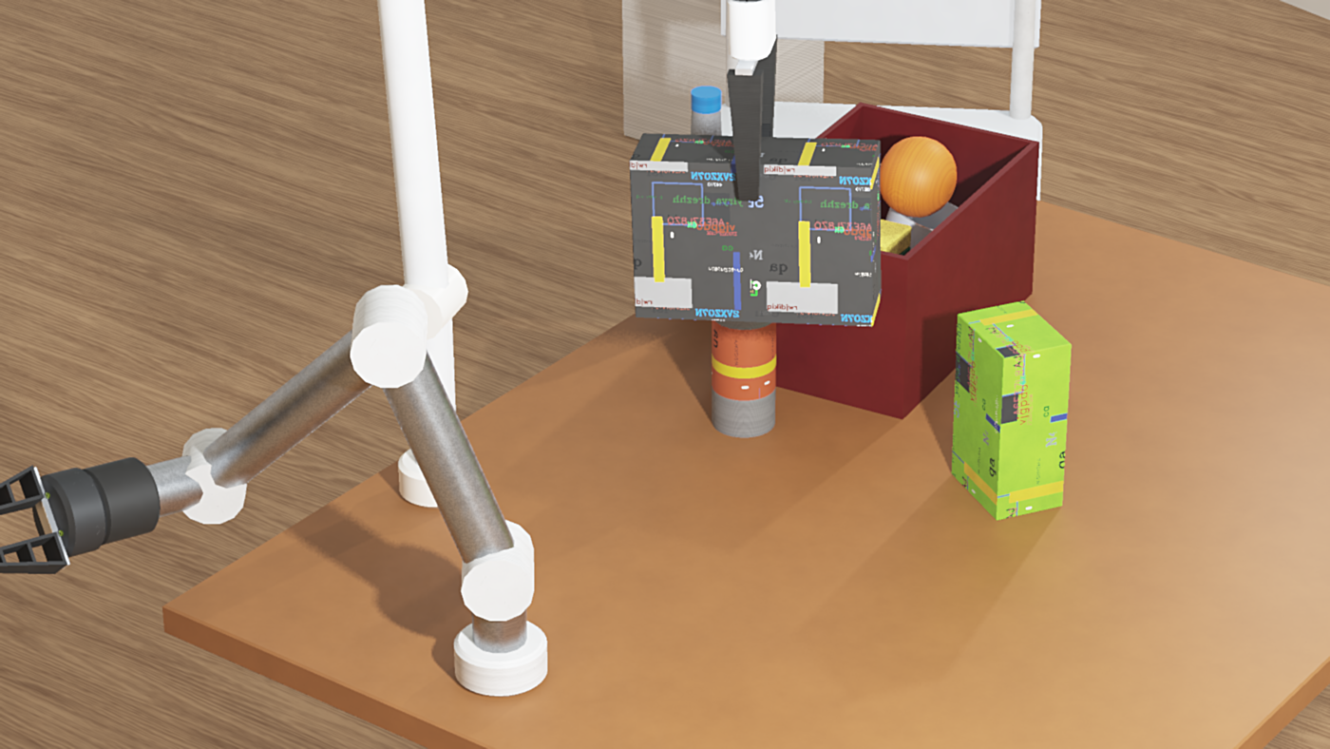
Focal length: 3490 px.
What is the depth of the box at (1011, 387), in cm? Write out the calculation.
Actual span: about 19.4 cm
Edges: (1007, 517), (1015, 303)
Span in pixels = sqrt((1015 - 1007)^2 + (517 - 303)^2) = 214 px
Depth = focal length * actual span / span in pixels = 3490 * 19.4 / 214 = 316.4 cm
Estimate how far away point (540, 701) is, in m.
2.905
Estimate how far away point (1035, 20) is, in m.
4.572
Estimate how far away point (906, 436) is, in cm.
329.4
